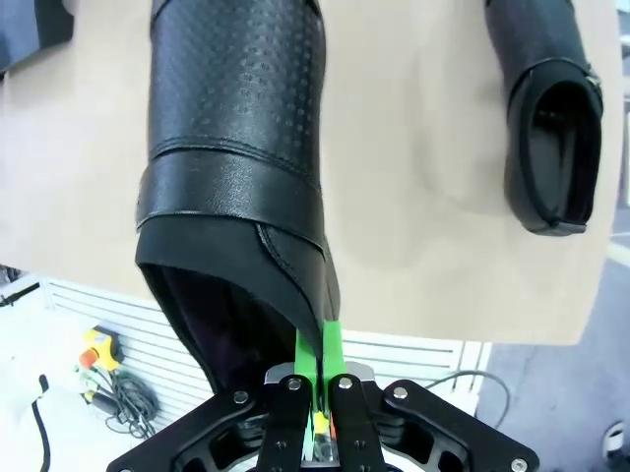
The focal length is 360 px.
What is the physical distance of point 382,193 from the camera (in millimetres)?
331

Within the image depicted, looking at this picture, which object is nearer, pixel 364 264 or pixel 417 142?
pixel 417 142

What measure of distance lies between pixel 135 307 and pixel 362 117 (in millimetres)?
599

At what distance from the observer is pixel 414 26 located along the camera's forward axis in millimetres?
270

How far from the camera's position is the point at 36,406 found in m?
0.598

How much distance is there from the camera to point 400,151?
0.314 metres

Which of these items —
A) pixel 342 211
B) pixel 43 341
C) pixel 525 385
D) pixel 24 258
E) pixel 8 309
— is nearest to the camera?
pixel 342 211

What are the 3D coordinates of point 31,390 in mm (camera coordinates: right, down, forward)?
(-646, 338, 576)

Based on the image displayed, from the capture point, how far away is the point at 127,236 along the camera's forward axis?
43.2 centimetres

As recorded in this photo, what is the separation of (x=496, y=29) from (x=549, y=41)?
0.058 m

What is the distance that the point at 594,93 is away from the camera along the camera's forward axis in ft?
0.566

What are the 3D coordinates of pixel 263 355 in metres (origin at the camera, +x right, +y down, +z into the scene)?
(-0.023, 0.049, 0.151)

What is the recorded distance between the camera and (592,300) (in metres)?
0.302

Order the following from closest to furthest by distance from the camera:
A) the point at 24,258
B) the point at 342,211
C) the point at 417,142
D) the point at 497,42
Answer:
the point at 497,42
the point at 417,142
the point at 342,211
the point at 24,258

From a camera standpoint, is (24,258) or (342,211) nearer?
(342,211)

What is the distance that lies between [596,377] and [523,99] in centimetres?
168.6

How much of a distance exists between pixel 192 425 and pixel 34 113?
23.20 inches

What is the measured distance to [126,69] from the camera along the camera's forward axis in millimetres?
355

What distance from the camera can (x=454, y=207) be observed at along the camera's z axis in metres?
0.316

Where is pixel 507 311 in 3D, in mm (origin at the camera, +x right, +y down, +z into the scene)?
(201, 72, 334)

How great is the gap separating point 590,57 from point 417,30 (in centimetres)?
17.1

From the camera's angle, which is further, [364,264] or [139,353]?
[139,353]

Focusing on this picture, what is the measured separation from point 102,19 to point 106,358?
2.200 feet
